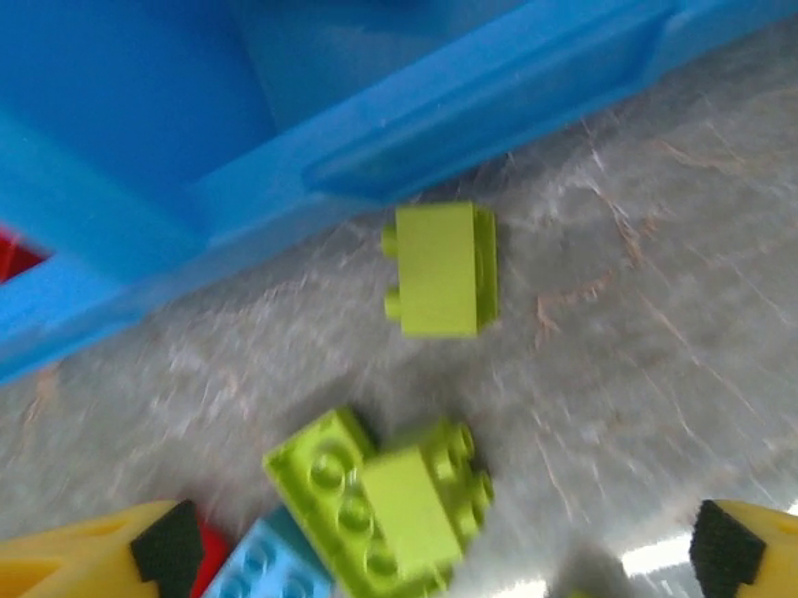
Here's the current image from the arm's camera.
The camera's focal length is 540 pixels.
Input: Shifting the yellow-green lego @ (x=442, y=245) which way, right or left in the camera view, would widen the horizontal gap between it and the light blue brick @ (x=271, y=585)?
Output: Right.
Input: If y increases upward from the bottom of the image, is the y of the light blue brick @ (x=271, y=585) minus the y of the yellow-green lego @ (x=442, y=245) negative or positive?
Output: Negative.
Input: Swinging the camera right or left would put the light blue brick @ (x=271, y=585) farther from the centre of view. Which is it?
Output: Right.
